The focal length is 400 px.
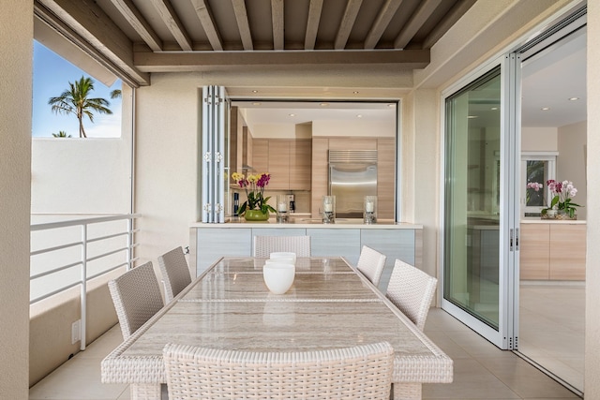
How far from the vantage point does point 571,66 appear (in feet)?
13.7

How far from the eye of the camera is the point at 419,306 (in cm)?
150

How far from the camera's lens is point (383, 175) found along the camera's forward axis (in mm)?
7238

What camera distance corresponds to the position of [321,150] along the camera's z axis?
7117 mm

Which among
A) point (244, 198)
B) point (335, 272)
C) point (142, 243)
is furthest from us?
point (244, 198)

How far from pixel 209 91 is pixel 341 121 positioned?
136 inches

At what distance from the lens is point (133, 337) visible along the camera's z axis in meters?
1.15

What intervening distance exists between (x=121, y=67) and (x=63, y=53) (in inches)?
24.4

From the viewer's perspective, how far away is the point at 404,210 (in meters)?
4.41

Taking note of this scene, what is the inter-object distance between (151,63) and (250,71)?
95cm

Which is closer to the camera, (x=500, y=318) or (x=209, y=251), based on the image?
(x=500, y=318)

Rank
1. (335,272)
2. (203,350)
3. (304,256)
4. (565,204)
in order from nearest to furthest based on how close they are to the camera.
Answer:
(203,350), (335,272), (304,256), (565,204)

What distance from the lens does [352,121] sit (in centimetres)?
713

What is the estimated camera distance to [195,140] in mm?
4125

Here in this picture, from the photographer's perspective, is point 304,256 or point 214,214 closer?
point 304,256

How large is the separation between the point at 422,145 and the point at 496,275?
5.33 ft

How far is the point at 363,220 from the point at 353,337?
131 inches

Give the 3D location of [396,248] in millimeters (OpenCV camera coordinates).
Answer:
(969, 492, 4008)

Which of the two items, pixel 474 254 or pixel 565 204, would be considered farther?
pixel 565 204

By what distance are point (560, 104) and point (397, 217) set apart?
3338mm

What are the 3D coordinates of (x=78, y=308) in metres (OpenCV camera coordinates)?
(-1.63, 0.80, 2.93)

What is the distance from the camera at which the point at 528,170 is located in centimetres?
750

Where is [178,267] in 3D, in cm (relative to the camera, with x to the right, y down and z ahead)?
(-67, 37, 219)
